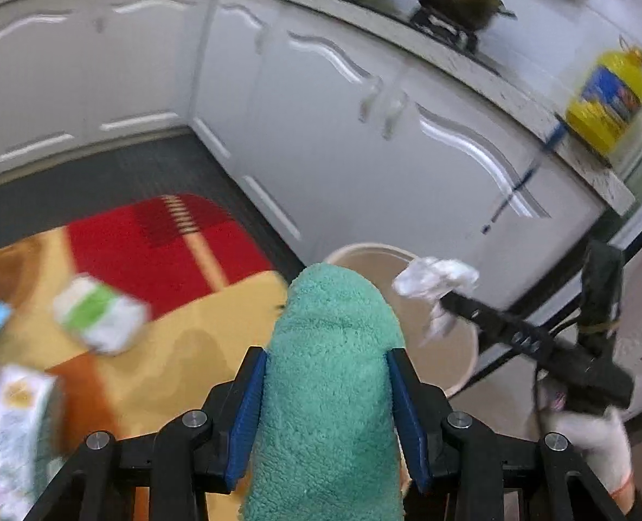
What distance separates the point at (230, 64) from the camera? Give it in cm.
approx. 98.5 centimetres

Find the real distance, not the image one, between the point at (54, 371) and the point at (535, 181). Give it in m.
approx. 0.670 metres

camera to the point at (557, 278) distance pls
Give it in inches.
approx. 18.4 inches

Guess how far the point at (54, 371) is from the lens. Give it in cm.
approx. 19.6 centimetres

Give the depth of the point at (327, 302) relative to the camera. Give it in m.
approx. 0.127 metres

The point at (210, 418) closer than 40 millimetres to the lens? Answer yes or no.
no

